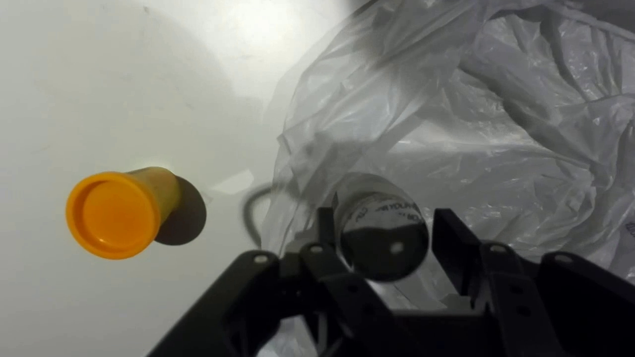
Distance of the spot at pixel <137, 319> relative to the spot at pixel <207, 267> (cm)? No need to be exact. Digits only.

7

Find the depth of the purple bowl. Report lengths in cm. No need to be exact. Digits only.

purple bowl not found

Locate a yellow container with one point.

<114, 216>

